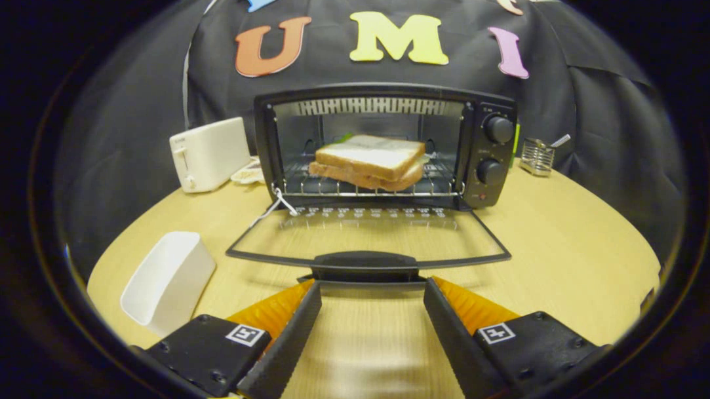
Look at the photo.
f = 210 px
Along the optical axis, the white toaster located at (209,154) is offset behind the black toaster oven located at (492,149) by 150 millimetres.
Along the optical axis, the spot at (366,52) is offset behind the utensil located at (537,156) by 150 millimetres.
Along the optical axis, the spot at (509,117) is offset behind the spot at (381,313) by 44 millimetres.
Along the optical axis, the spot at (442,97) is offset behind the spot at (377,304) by 43 millimetres.
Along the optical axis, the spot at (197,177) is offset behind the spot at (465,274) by 197 millimetres.
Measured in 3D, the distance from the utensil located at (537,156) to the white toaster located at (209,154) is 806 millimetres.
